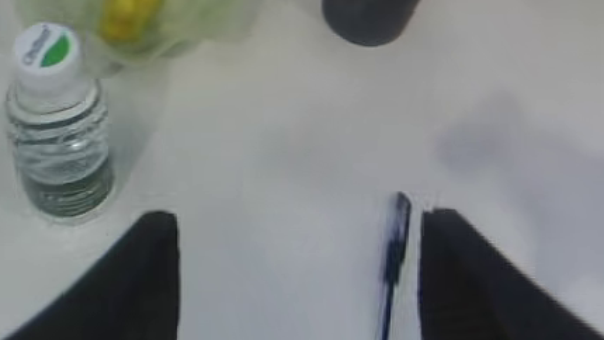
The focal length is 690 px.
pointing line of jaws within 2 in of the bottle at (55, 104)
(Y/N) N
Current distance from fingertips to the pen at (398, 231)? Answer in inches. 15.4 in
The bottle at (55, 104): how far in front of the fingers, along the direction the hand points? Answer in inches. 8.9 in
